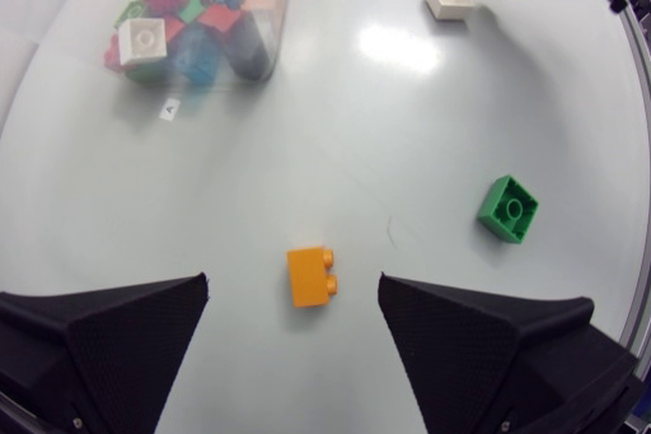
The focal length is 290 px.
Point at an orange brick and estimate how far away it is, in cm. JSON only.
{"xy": [313, 276], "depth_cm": 15.2}
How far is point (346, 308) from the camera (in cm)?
17.7
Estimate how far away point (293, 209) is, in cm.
18.8
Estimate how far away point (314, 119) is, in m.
0.189
